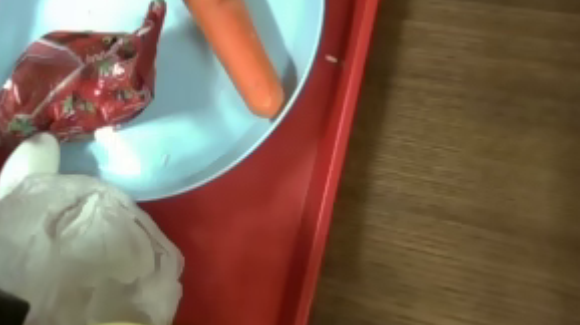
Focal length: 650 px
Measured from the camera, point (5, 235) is 278 mm away.
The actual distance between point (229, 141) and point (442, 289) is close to 117 mm.
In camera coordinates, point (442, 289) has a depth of 289 mm.
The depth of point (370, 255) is 298 mm.
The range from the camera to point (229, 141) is 316 mm.
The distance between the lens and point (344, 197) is 306 mm.
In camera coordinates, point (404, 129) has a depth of 306 mm.
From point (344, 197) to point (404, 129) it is 41 mm.
